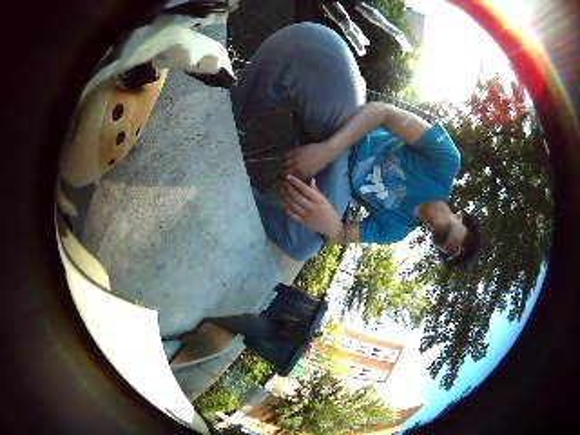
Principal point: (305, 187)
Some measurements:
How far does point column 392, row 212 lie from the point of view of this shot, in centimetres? 49.0 cm
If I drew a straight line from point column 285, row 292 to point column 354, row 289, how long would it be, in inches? 186.4 in
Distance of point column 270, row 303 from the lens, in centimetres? 60.6 cm
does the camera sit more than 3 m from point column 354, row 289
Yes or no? yes
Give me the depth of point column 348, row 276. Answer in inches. 170.6 in
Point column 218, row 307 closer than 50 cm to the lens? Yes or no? yes
